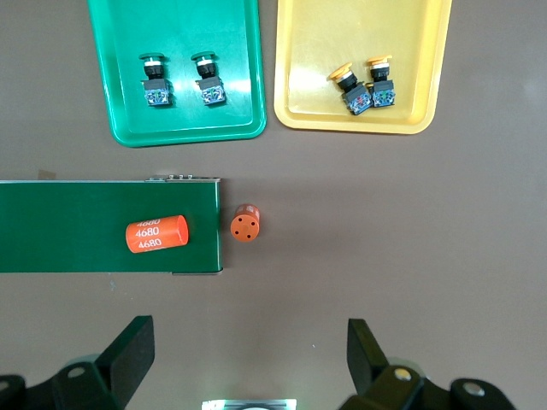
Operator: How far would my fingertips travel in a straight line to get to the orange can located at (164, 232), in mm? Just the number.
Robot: 374
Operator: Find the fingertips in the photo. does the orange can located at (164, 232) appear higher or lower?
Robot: higher
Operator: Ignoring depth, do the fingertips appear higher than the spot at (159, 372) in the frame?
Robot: yes
